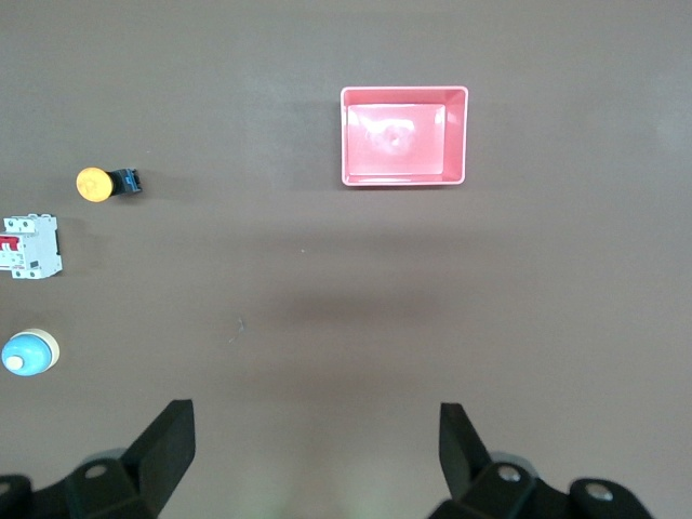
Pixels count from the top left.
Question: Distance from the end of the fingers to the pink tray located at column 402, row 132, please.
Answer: Approximately 448 millimetres.

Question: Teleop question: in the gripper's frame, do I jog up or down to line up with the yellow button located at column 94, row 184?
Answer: Up.

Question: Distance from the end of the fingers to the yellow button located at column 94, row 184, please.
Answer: Approximately 441 millimetres.

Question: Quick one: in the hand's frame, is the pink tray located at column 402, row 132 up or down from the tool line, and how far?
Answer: 181 millimetres up.

